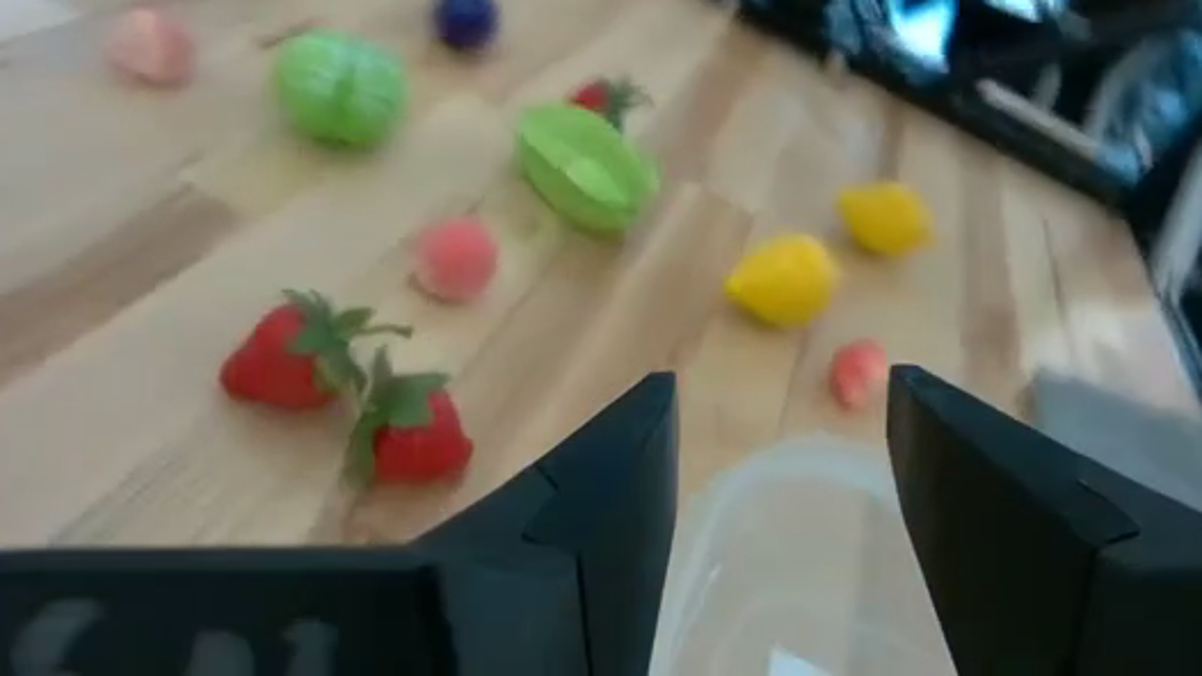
Q: Select the object that is smaller in real life: the soft-edged pink cube at x=458, y=254 or the lemon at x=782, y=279.
A: soft-edged pink cube
Q: Moving the lemon horizontally to reach the soft-edged pink cube at x=458, y=254: right or left?
A: left
Q: Moving the red strawberry at x=289, y=368 toward the lemon: is that a move to the left or to the right in this view?
A: right
Q: If the gripper picked up the lemon, would it bring it closer to the camera or farther from the camera to place it at the red strawberry at x=289, y=368?
A: closer
Q: Within the camera frame, is the soft-edged pink cube at x=458, y=254 situated up or down from the red strawberry at x=289, y=368?
A: up
